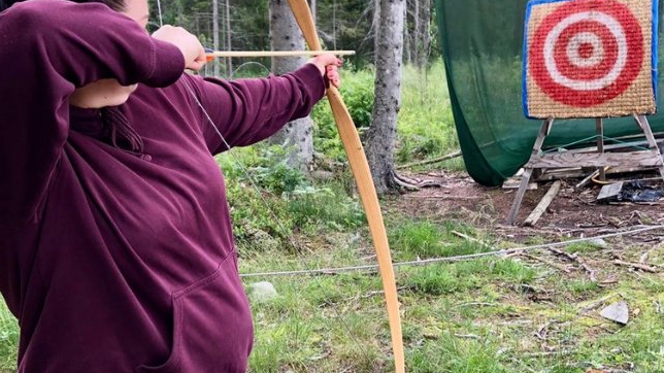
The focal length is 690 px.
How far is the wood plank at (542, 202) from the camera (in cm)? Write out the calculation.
Edges: (561, 181), (526, 226)
True span ≈ 33.4 cm
Span in pixels = √((561 − 526)² + (226 − 181)²) = 57 px
Distance = focal length × true span ÷ span in pixels = 690 × 33.4 ÷ 57 = 404.3 cm
